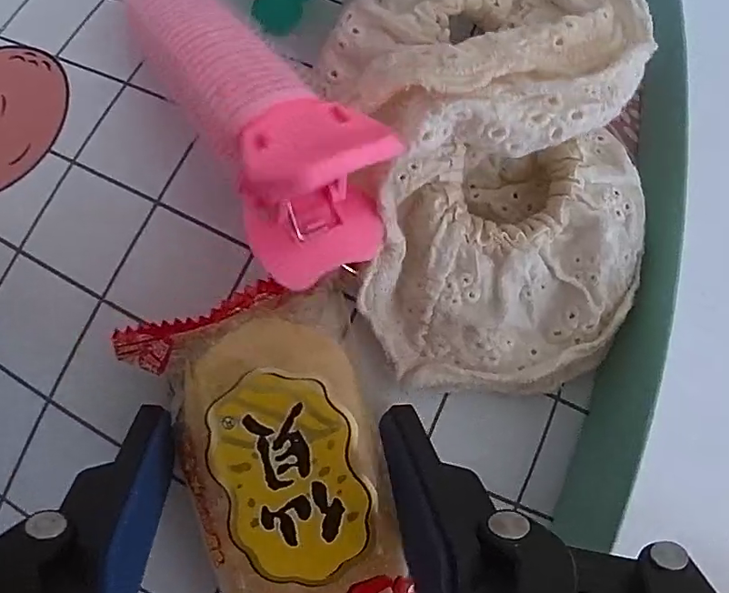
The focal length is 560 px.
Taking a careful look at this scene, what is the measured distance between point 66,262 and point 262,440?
7.5cm

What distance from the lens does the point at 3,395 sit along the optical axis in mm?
121

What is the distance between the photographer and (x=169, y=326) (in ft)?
0.425

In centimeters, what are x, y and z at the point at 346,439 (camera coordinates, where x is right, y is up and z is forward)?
(-0.3, -2.8, 10.6)

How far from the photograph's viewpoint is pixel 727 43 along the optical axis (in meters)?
0.192

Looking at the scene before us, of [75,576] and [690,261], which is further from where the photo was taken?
[690,261]

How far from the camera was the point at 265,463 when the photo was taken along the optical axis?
0.339 ft

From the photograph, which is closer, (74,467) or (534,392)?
(74,467)

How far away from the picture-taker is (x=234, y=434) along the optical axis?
0.105m

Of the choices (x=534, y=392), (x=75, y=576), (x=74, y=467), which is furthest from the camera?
(x=534, y=392)

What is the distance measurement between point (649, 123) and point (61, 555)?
0.199 m

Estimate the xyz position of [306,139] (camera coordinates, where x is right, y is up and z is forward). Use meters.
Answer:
(-0.012, 0.033, 0.113)

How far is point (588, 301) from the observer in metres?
0.133

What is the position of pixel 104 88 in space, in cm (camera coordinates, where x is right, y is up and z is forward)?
(-7.7, 6.4, 14.8)

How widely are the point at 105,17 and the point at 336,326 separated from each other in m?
0.130

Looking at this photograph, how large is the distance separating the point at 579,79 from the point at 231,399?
0.112 meters

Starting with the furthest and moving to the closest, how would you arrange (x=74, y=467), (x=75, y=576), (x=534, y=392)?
1. (x=534, y=392)
2. (x=74, y=467)
3. (x=75, y=576)

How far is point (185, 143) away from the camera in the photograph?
147 millimetres

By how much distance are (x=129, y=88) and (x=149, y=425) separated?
10.4 centimetres

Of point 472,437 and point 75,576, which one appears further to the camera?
point 472,437

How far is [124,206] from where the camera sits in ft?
0.458

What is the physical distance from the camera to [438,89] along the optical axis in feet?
0.394

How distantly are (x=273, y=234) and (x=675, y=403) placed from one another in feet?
0.410
